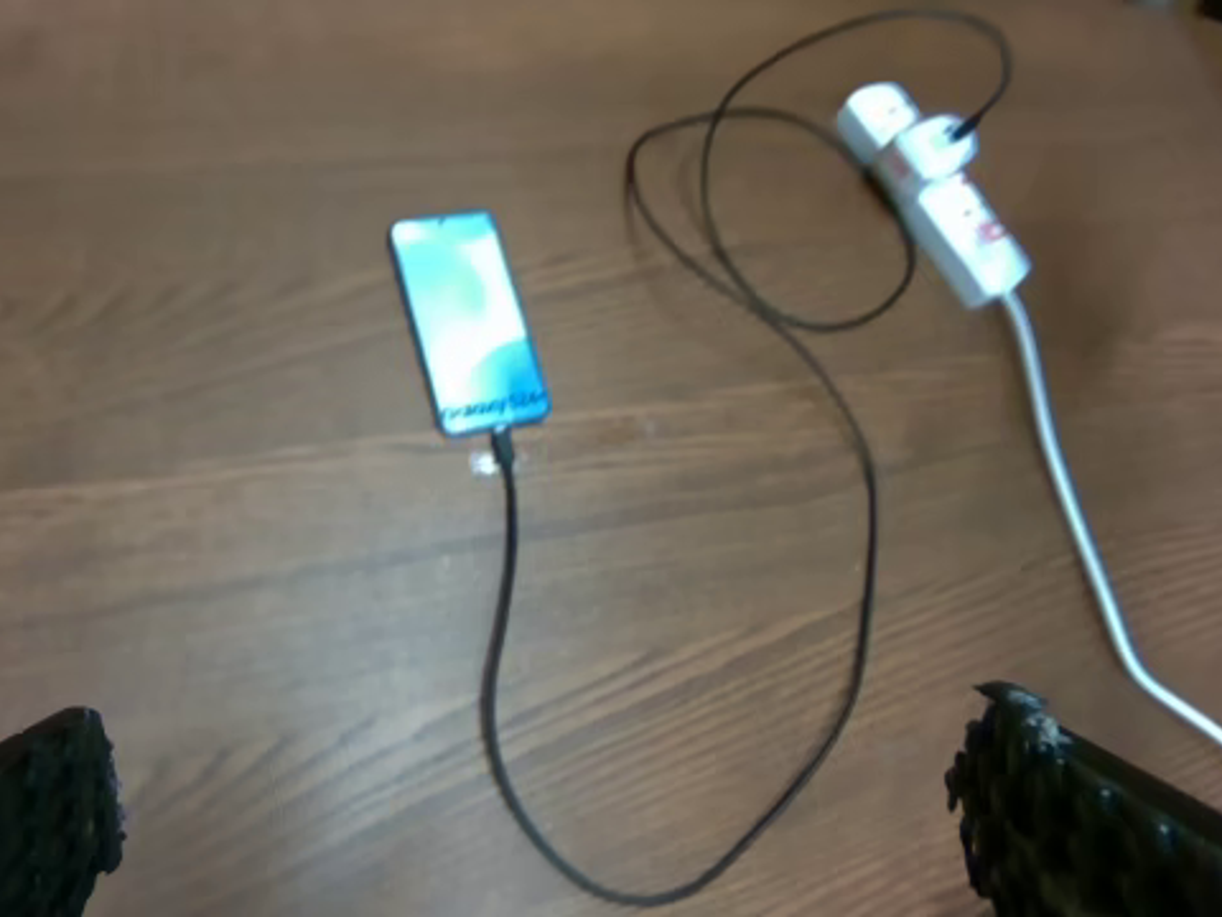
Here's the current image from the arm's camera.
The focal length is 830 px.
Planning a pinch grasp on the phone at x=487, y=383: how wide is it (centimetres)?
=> 7.7 centimeters
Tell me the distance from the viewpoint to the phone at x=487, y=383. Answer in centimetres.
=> 54.1 centimeters
